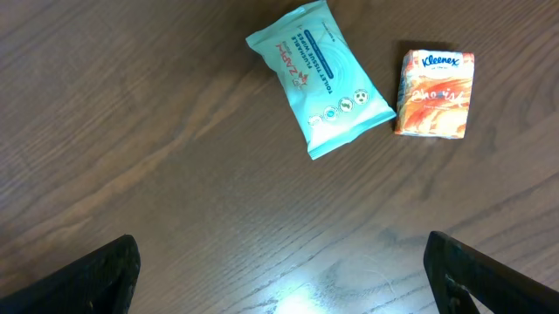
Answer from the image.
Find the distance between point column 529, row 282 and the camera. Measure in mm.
Around 63 mm.
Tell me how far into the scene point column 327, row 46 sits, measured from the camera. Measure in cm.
About 25.1 cm from the camera.
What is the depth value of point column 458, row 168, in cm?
Approximately 26.4 cm.
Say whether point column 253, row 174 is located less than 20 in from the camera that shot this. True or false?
True.
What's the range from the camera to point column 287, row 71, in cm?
Its depth is about 25.4 cm.
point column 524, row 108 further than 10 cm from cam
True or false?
True.
